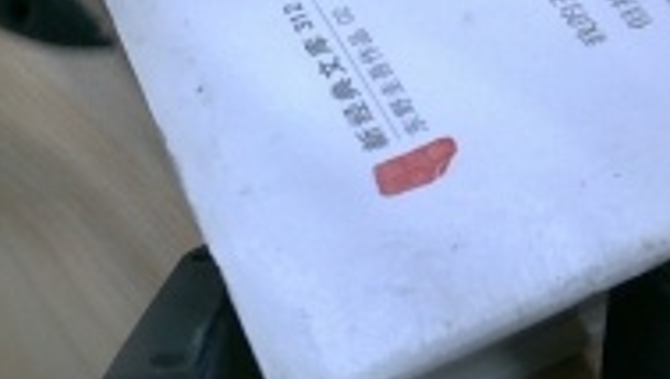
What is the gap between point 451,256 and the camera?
0.243ft

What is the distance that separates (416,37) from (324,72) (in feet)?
0.037

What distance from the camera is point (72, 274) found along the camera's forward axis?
0.126m

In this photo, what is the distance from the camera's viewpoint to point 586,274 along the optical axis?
0.237ft

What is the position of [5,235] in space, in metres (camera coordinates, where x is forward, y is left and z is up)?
(0.130, 0.055, -0.008)

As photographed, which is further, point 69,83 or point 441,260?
point 69,83

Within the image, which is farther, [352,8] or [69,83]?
[69,83]

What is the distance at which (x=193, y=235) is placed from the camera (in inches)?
5.05

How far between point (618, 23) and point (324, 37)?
0.033 meters

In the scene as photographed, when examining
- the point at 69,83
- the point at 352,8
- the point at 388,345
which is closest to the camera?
the point at 388,345

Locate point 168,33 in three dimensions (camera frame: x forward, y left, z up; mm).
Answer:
(91, 19, 18)

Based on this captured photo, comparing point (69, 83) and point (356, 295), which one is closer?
point (356, 295)

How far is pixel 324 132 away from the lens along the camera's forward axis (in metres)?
0.083

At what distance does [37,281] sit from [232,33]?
60 mm

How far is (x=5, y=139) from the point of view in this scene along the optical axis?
141 millimetres

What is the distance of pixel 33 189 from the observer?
135 millimetres

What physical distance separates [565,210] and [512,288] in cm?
1.0

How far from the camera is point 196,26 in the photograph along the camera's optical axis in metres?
0.091

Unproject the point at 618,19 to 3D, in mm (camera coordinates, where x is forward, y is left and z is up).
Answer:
(86, -32, 19)

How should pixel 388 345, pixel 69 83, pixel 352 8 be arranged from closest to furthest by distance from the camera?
pixel 388 345
pixel 352 8
pixel 69 83

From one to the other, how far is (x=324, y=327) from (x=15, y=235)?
7.8 centimetres

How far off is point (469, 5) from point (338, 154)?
24mm

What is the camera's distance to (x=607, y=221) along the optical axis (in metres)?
0.074
